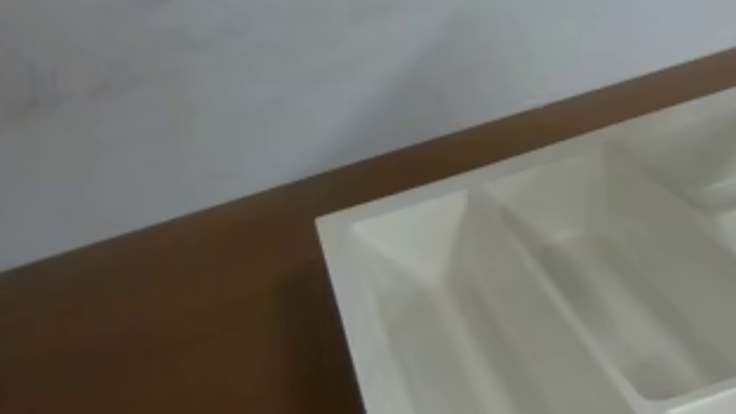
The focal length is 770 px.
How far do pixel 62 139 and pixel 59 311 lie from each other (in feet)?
0.432

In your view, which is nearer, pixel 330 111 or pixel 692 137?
pixel 692 137

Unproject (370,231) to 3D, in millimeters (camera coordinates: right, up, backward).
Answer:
(2, -14, -431)

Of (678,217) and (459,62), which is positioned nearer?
(678,217)

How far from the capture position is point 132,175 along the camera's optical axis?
0.599m

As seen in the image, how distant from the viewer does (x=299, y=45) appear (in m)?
0.582

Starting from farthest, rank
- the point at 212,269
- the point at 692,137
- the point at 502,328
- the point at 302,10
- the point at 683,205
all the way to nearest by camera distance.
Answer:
the point at 302,10
the point at 212,269
the point at 692,137
the point at 502,328
the point at 683,205

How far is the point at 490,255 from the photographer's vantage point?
41.1 centimetres

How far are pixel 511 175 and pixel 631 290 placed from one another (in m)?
0.093

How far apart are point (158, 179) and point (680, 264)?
15.69 inches

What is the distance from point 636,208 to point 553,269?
58 millimetres

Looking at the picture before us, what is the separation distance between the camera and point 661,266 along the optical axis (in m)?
0.383

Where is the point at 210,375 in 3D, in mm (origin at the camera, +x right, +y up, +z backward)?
(-87, -94, -425)

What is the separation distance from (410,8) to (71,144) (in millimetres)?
275

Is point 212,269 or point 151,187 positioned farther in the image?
point 151,187

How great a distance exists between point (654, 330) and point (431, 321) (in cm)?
11.7

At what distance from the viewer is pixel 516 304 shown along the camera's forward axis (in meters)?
0.377

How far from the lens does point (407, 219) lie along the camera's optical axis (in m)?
0.432

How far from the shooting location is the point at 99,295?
0.539 m

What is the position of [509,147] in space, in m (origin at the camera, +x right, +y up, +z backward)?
(0.108, 0.046, -0.584)

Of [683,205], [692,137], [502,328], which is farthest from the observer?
[692,137]

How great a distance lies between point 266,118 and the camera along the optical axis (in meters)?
0.600

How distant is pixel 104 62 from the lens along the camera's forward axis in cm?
56.3
